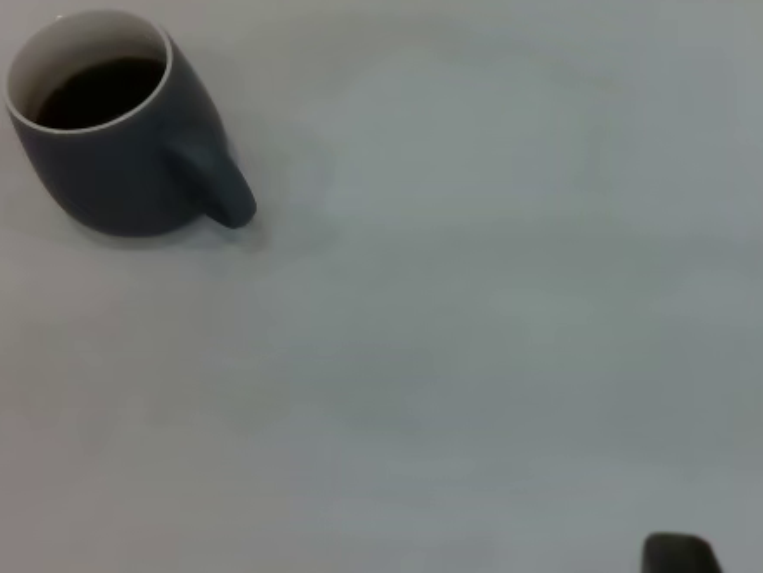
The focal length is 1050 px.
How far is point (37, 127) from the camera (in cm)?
48.7
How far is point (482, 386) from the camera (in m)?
0.512
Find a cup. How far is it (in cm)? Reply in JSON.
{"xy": [120, 172], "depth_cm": 50.5}
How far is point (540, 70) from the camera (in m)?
0.608
